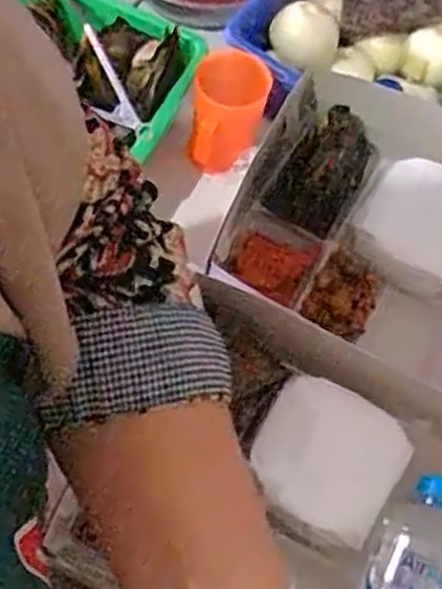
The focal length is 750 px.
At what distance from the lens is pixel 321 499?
1.629 feet

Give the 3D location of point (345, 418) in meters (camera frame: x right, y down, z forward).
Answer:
(0.081, 0.082, 0.514)

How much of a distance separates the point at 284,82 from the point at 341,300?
1.267 feet

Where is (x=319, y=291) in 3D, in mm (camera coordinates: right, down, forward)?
(72, -3, 565)

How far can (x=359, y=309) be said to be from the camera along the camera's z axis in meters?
0.555

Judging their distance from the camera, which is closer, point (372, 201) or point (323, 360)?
point (323, 360)

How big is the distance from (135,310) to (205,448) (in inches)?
2.58

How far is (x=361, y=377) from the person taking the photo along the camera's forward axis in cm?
51.2

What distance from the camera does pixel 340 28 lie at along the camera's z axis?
93.0cm

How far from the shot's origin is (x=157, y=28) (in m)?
0.855

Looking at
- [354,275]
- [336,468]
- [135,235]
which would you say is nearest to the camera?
[135,235]

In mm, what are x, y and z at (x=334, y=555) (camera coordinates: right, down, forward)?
(69, 162, 483)

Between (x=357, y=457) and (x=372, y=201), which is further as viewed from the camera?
(x=372, y=201)

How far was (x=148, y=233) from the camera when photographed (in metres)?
0.336

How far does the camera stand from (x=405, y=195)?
587 mm

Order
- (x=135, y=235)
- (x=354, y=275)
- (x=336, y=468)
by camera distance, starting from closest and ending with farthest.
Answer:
(x=135, y=235) < (x=336, y=468) < (x=354, y=275)

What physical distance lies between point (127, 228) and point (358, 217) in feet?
0.952

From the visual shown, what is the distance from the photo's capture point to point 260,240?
0.593m

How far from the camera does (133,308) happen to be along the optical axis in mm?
327

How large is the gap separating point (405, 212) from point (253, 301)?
153 millimetres

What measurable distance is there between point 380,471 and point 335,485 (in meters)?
0.030

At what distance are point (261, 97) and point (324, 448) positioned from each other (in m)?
0.433

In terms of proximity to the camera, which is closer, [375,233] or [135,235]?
[135,235]
